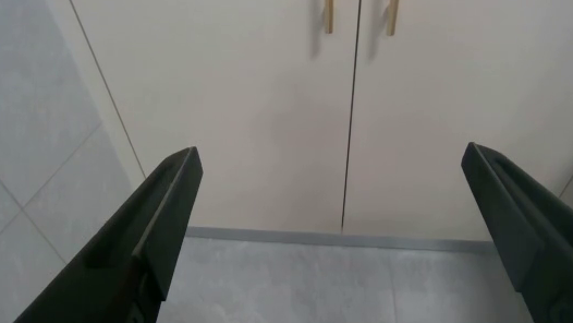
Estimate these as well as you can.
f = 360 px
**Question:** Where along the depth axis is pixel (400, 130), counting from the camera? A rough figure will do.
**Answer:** Depth: 0.58 meters.

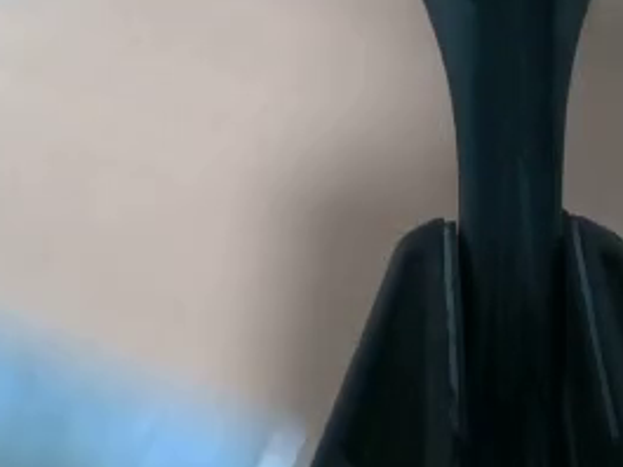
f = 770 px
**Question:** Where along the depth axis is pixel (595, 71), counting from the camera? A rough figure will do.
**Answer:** Depth: 0.20 meters.

